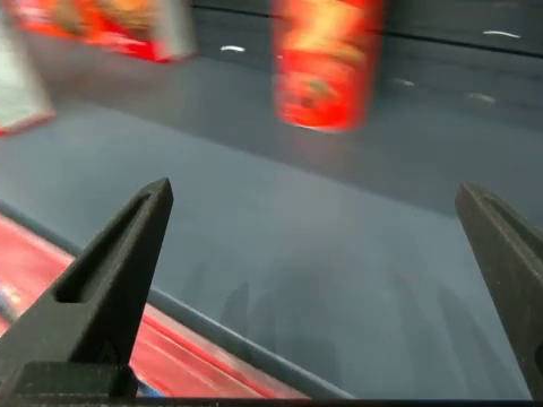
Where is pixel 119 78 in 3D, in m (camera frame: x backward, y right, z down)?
(-0.413, -0.167, -0.138)

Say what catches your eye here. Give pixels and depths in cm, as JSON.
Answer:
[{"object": "can", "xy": [320, 62], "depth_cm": 28.3}]

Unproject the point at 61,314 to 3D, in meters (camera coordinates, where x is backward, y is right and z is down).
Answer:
(-0.074, -0.041, 0.022)

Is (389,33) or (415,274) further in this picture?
(389,33)

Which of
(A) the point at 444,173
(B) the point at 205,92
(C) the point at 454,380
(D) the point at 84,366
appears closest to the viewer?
(D) the point at 84,366

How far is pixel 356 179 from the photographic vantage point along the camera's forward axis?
0.915ft

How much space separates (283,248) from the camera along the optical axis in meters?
0.23

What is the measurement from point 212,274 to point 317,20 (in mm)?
192

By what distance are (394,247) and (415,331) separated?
58 mm

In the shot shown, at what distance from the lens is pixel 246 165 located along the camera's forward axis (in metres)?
0.29

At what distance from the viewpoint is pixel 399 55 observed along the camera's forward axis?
369 millimetres

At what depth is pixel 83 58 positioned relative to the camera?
0.47 m

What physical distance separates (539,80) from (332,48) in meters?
0.20

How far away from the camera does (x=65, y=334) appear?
0.07 metres

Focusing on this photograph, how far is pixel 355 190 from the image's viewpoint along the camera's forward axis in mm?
269

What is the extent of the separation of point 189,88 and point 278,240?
0.759 ft

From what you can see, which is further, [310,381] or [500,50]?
[500,50]

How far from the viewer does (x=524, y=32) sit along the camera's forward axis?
30.7 centimetres
